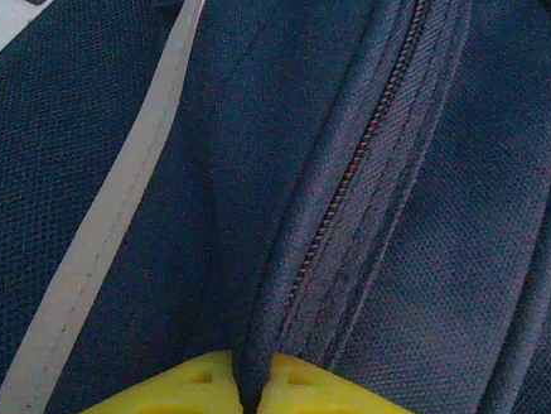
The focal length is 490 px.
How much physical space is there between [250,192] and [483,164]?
0.053 metres

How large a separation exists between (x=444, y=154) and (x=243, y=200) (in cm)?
4.8

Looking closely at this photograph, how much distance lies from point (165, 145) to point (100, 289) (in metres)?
0.035

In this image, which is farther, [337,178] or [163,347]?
[163,347]

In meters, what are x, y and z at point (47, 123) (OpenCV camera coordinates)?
(-0.056, -0.021, 0.117)

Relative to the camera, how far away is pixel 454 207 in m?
0.107

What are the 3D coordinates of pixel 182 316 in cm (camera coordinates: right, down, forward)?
(-2.0, 2.4, 10.6)

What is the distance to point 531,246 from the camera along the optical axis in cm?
10.5

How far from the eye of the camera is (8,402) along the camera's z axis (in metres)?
0.092

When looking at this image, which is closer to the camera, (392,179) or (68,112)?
(392,179)

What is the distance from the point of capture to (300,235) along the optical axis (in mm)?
81

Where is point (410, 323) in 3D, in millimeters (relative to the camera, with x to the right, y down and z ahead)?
(27, 23, 99)

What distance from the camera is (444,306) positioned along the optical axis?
0.332 ft

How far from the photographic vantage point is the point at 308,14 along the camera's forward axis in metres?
0.099

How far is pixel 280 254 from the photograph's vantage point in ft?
0.265

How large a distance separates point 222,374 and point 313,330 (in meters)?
0.018

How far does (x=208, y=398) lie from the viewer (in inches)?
2.85

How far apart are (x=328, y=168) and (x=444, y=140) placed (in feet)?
0.138

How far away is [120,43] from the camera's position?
0.129 m

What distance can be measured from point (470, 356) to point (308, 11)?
76 mm
